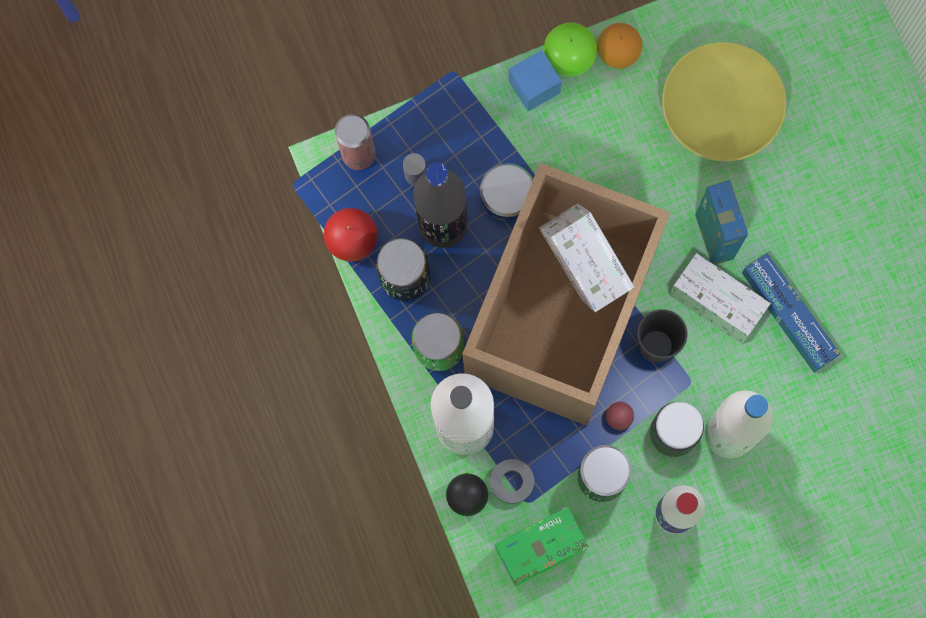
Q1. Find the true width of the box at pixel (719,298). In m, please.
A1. 0.07

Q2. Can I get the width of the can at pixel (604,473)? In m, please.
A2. 0.07

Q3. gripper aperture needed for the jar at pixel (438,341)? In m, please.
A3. 0.08

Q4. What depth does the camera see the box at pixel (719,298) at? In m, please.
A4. 2.75

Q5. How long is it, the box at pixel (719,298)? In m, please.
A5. 0.13

